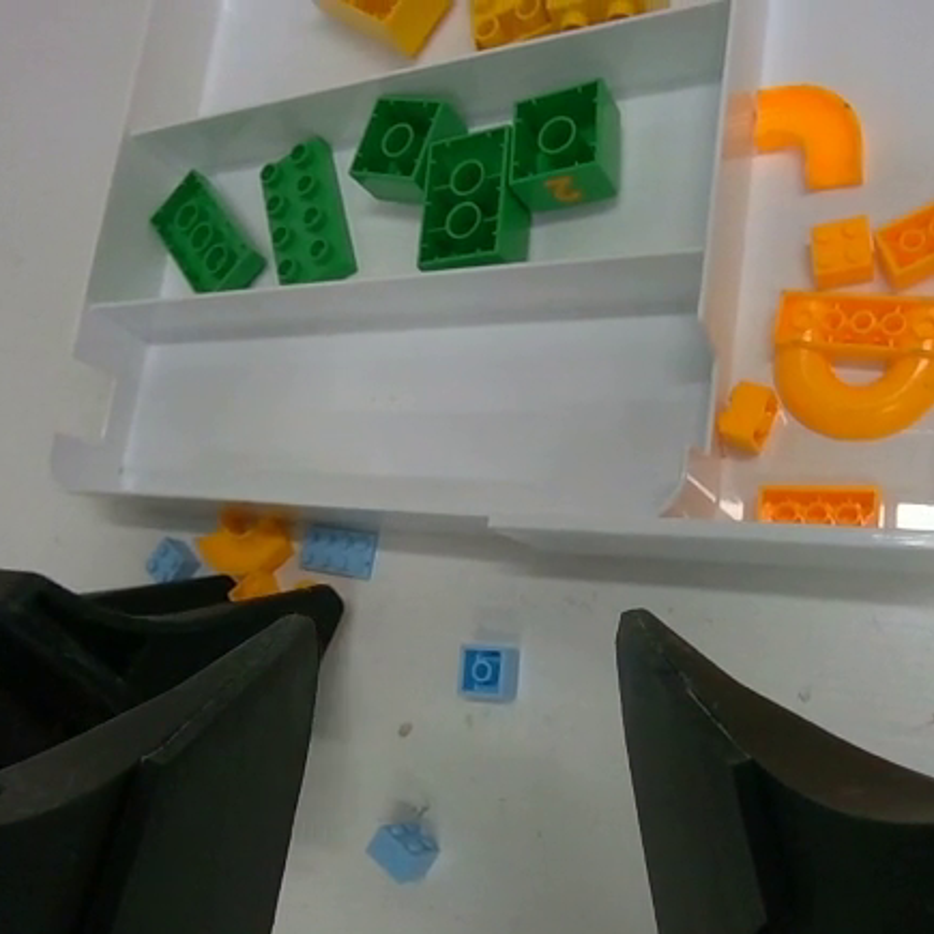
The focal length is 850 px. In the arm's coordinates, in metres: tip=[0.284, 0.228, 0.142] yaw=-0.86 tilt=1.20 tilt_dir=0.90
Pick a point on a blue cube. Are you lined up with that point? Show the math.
Blue cube: at (402, 849)
Going straight down, the gripper lands at: (658, 683)
Offset right in the picture ≈ -0.082 m
Offset up in the picture ≈ -0.047 m
Picture right, in the arm's axes = (cos(yaw), sin(yaw)) = (cos(-0.86), sin(-0.86)) = (0.652, -0.758)
Picture up, in the arm's axes = (-sin(yaw), cos(yaw)) = (0.758, 0.652)
Move = offset right · picture right + offset up · picture up = -0.082 · (0.652, -0.758) + (-0.047) · (0.758, 0.652) = (-0.089, 0.032) m
Goal = tip + move = (0.284, 0.228) + (-0.089, 0.032) = (0.195, 0.260) m
Length of the move = √((-0.089)² + 0.032²) = 0.095 m
Lined up (within 0.02 m)? 0.095 ≥ 0.02, so no
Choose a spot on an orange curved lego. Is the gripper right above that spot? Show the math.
Orange curved lego: at (814, 119)
Going straight down, the gripper lands at: (658, 683)
Offset right in the picture ≈ 0.065 m
Offset up in the picture ≈ 0.161 m
Picture right, in the arm's axes = (cos(yaw), sin(yaw)) = (cos(-0.86), sin(-0.86)) = (0.652, -0.758)
Picture up, in the arm's axes = (-sin(yaw), cos(yaw)) = (0.758, 0.652)
Move = offset right · picture right + offset up · picture up = 0.065 · (0.652, -0.758) + 0.161 · (0.758, 0.652) = (0.164, 0.056) m
Goal = tip + move = (0.284, 0.228) + (0.164, 0.056) = (0.448, 0.284) m
Length of the move = √(0.164² + 0.056²) = 0.173 m
Lined up (within 0.02 m)? 0.173 ≥ 0.02, so no
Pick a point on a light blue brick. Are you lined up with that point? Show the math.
Light blue brick: at (174, 563)
Going straight down, the gripper lands at: (658, 683)
Offset right in the picture ≈ -0.188 m
Offset up in the picture ≈ 0.056 m
Picture right, in the arm's axes = (cos(yaw), sin(yaw)) = (cos(-0.86), sin(-0.86)) = (0.652, -0.758)
Picture up, in the arm's axes = (-sin(yaw), cos(yaw)) = (0.758, 0.652)
Move = offset right · picture right + offset up · picture up = -0.188 · (0.652, -0.758) + 0.056 · (0.758, 0.652) = (-0.080, 0.179) m
Goal = tip + move = (0.284, 0.228) + (-0.080, 0.179) = (0.204, 0.407) m
Length of the move = √((-0.080)² + 0.179²) = 0.196 m
Lined up (within 0.02 m)? 0.196 ≥ 0.02, so no
